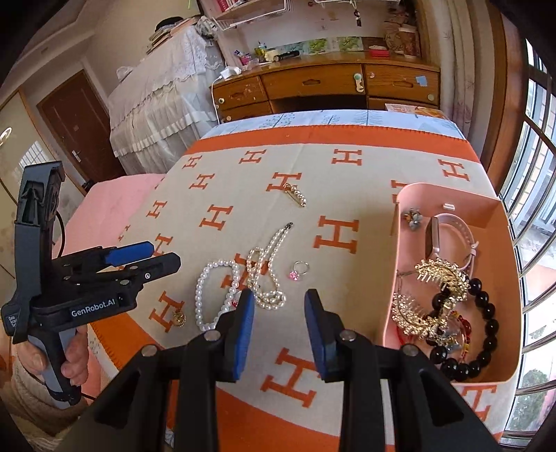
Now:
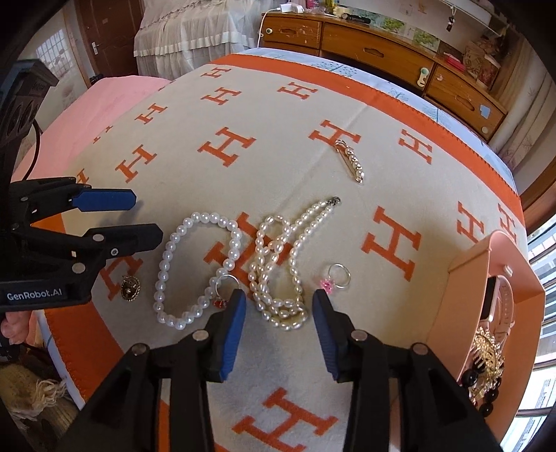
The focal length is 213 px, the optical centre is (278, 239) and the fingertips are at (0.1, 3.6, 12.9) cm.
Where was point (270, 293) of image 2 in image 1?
[261, 290]
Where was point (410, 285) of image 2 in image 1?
[356, 256]
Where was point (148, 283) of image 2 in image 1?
[190, 311]
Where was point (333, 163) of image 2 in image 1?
[285, 201]
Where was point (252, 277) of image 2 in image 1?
[250, 286]
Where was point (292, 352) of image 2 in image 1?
[284, 321]
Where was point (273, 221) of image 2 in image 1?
[254, 251]
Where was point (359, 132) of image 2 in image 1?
[300, 170]
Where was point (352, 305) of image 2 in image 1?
[315, 282]
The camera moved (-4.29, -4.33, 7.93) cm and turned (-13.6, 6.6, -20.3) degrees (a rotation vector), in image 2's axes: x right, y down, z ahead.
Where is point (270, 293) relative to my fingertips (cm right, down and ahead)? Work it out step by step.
Match in image 1: (261, 290)
Lens distortion: small
With the camera's turn undone = (261, 290) rotated by (13.6, -6.6, 20.3) degrees = (229, 227)
Disparity in y = 227 - 293 = -66 px
Pixels from centre = 227 - 239 = -12 px
Depth = (focal length × move down - pixels from centre × move ahead) / disparity = (213 × (-4.33) - (-12) × 7.93) / (-66) = (-922.29 - (-95.16)) / (-66) = -827.13 / (-66) = 12.5 cm
Right of the camera = (x - centre x) × depth / focal length = (270 - 278) × 12.5 / 213 = -0.5 cm
Down from the camera = (y - centre y) × depth / focal length = (293 - 239) × 12.5 / 213 = 3.2 cm
From the fingertips = (right, down, depth) - fingertips = (-0.5, 3.2, 12.5) - (0.1, 3.6, 12.9) = (-0.6, -0.4, -0.4) cm
Between the fingers? yes
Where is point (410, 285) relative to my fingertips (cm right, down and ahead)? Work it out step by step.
Match in image 1: (356, 256)
Lens distortion: too large to triangulate
Depth ≈ 13.0 cm
Right of the camera ≈ 9.5 cm
Down from the camera ≈ 3.3 cm
From the fingertips = (right, down, depth) - fingertips = (9.5, 3.3, 13.0) - (0.1, 3.6, 12.9) = (9.4, -0.3, 0.1) cm
Between the fingers? no
